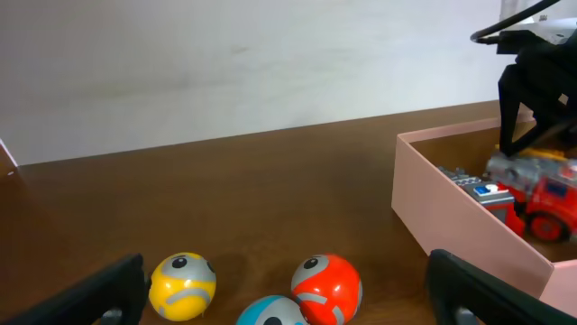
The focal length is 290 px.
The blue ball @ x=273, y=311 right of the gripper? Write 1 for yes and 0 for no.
0
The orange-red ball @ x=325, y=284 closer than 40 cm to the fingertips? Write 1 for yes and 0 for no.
1
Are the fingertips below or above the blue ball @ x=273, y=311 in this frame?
above
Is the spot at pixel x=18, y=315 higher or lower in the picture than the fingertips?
lower
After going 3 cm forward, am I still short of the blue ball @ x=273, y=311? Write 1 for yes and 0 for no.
1
